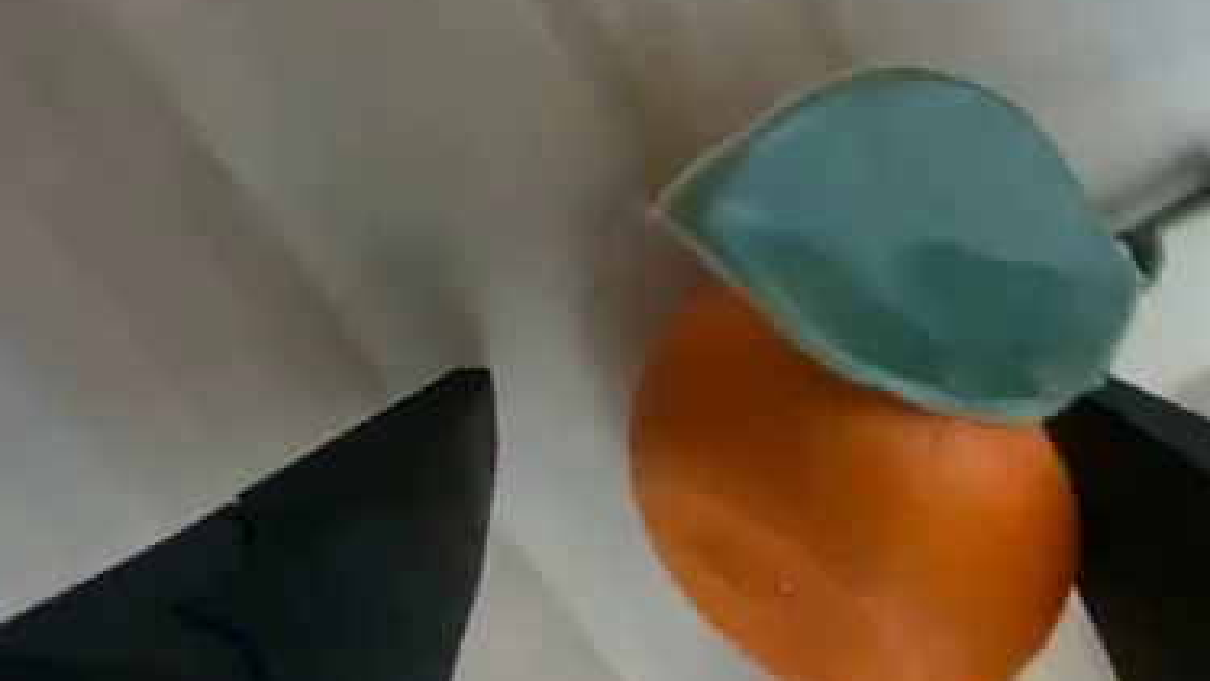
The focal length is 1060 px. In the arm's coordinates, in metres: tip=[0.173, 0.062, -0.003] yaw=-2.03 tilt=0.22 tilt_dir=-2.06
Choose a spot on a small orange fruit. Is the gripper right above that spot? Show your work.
Small orange fruit: at (843, 511)
Where the gripper would land: (795, 424)
Gap right in the image: about -0.004 m
Gap up in the image: about 0.005 m (measured parallel to the ground, though from here the point appears below the landing spot)
Image right, in the arm's axes = (cos(yaw), sin(yaw)) = (cos(-2.03), sin(-2.03)) = (-0.443, -0.896)
Image up, in the arm's axes = (-sin(yaw), cos(yaw)) = (0.896, -0.443)
Move = gap right * image right + gap up * image up = -0.004 * (-0.443, -0.896) + 0.005 * (0.896, -0.443) = (0.006, 0.001) m
New position = tip + move = (0.173, 0.062) + (0.006, 0.001) = (0.179, 0.063) m
Length of the move = sqrt(0.006^2 + 0.001^2) = 0.006 m
Lined up (within 0.02 m)? 0.006 < 0.02, so yes
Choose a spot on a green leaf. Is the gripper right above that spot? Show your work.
Green leaf: at (908, 266)
Where the gripper would land: (795, 424)
Gap right in the image: about 0.002 m
Gap up in the image: about 0.025 m
Image right, in the arm's axes = (cos(yaw), sin(yaw)) = (cos(-2.03), sin(-2.03)) = (-0.443, -0.896)
Image up, in the arm's axes = (-sin(yaw), cos(yaw)) = (0.896, -0.443)
Move = gap right * image right + gap up * image up = 0.002 * (-0.443, -0.896) + 0.025 * (0.896, -0.443) = (0.022, -0.013) m
New position = tip + move = (0.173, 0.062) + (0.022, -0.013) = (0.195, 0.049) m
Length of the move = sqrt(0.022^2 + (-0.013)^2) = 0.026 m
Lined up (within 0.02 m)? 0.026 >= 0.02, so no
